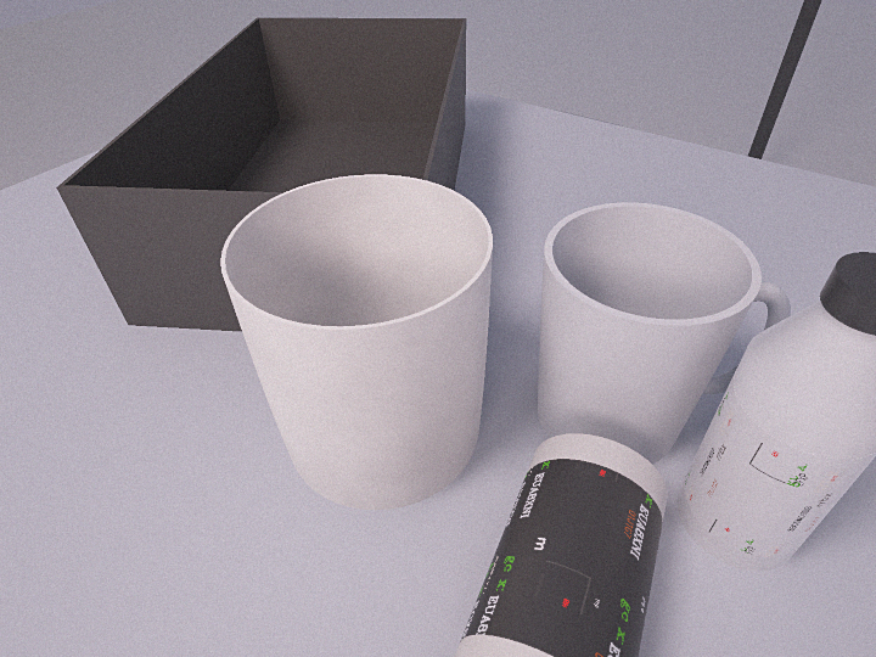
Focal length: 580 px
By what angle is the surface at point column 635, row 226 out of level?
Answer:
87 degrees.
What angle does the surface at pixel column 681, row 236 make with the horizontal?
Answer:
87 degrees.
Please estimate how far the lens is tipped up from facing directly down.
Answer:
47 degrees.
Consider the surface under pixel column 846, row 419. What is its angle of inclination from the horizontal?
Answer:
63 degrees.
